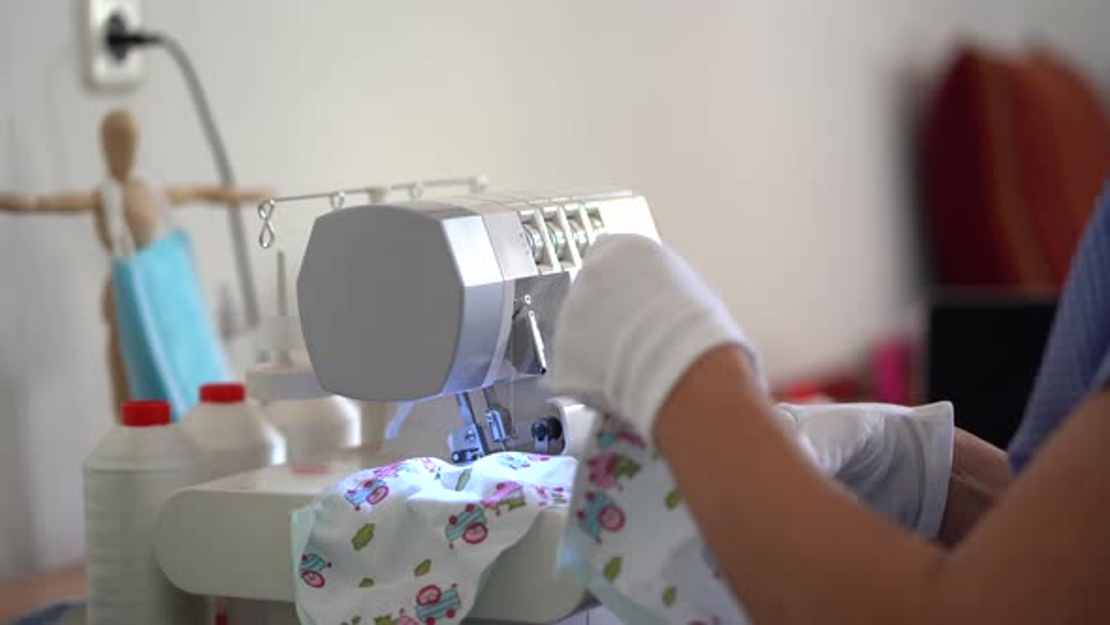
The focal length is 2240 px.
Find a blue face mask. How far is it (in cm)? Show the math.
Location: (162, 317)
Edges: (115, 185), (189, 409)
Span in the image = sqrt((189 - 115)^2 + (409 - 185)^2) = 236 px
Real span ≈ 17.6 cm
Distance = focal length * real span / span in the image = 2240 * 17.6 / 236 = 167.1 cm
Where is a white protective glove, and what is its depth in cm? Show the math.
Location: (636, 328)
Edges: (580, 400), (687, 266)
Span in the image = sqrt((687 - 580)^2 + (400 - 266)^2) = 171 px
Real span ≈ 8.8 cm
Distance = focal length * real span / span in the image = 2240 * 8.8 / 171 = 115.3 cm
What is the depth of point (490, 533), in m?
1.27
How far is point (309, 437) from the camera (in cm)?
154.9
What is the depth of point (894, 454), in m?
1.29
